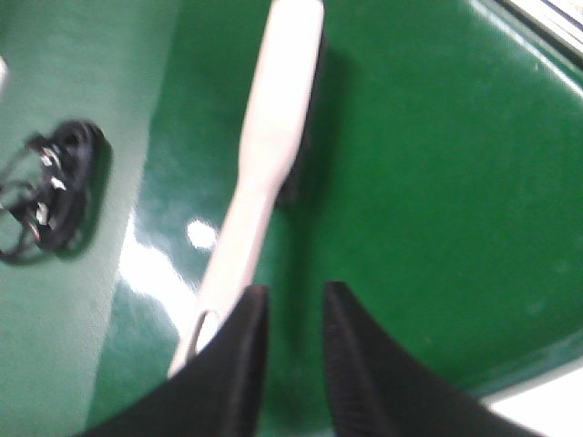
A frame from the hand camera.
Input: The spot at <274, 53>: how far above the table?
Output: ~2 inches
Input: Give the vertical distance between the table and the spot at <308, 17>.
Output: ~2 inches
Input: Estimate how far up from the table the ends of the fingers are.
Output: ~7 inches
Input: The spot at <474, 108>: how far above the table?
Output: ~0 inches
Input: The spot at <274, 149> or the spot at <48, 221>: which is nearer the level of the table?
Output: the spot at <48, 221>
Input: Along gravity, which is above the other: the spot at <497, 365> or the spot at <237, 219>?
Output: the spot at <237, 219>
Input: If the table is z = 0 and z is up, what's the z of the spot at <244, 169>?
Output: ~2 inches
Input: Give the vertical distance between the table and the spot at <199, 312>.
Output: ~3 inches
